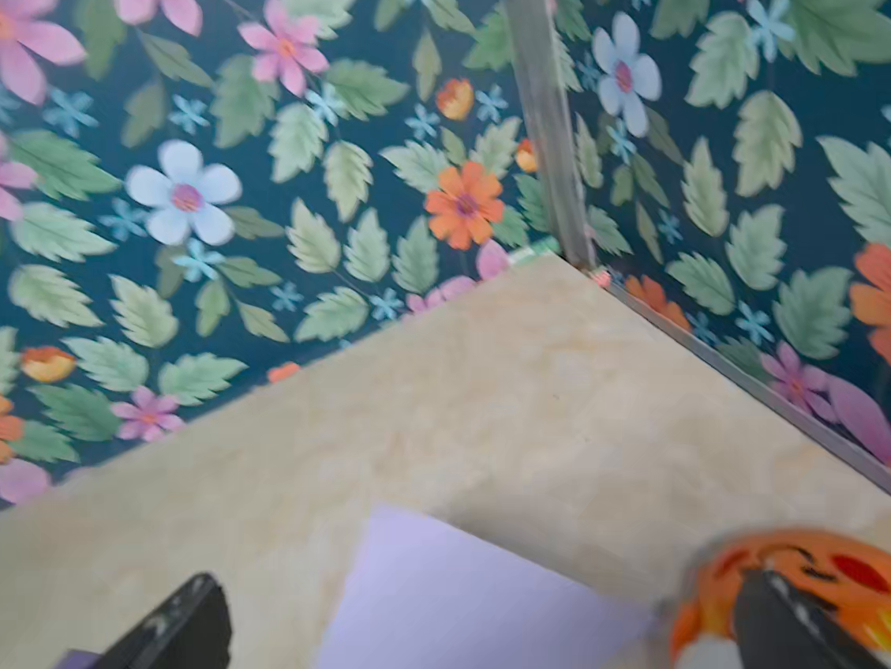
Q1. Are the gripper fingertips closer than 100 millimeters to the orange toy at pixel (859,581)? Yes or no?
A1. No.

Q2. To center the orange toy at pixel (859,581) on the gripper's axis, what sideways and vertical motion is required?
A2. 133 millimeters right, 76 millimeters down.

